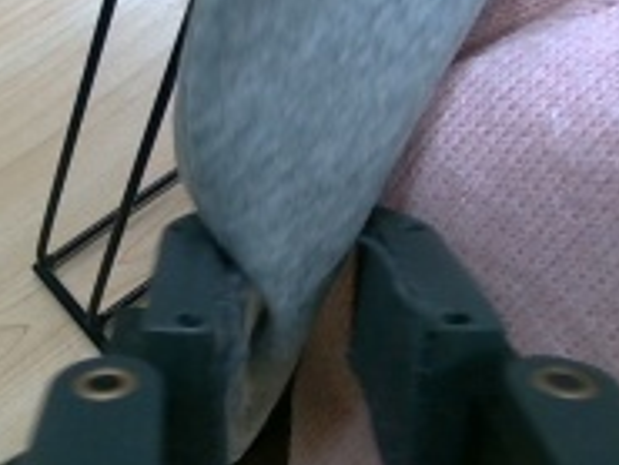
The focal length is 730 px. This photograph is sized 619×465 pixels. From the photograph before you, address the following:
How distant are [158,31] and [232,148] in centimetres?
24.1

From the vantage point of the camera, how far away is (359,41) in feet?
0.28

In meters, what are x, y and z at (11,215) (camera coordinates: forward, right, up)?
(0.255, -0.109, 0.006)

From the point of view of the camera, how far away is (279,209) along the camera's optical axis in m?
0.09

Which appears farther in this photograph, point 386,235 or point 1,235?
point 1,235

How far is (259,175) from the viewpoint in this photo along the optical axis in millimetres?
91

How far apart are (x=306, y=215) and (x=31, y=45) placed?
252mm

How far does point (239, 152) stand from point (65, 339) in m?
0.17

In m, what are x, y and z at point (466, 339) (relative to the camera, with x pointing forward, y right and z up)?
(0.077, 0.016, -0.011)

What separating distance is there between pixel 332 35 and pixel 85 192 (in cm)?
19.8

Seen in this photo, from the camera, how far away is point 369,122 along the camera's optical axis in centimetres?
9.0

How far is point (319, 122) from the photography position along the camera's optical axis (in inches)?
3.47

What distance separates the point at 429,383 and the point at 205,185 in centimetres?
3.8

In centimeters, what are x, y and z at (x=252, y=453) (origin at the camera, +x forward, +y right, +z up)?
(21.9, -1.8, -6.7)

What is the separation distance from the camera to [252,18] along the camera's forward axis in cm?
8.3

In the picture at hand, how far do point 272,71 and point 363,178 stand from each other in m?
0.02

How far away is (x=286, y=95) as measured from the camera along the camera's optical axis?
87 millimetres

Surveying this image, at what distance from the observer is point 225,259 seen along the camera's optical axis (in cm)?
9.7

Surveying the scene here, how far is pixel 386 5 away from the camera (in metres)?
0.08
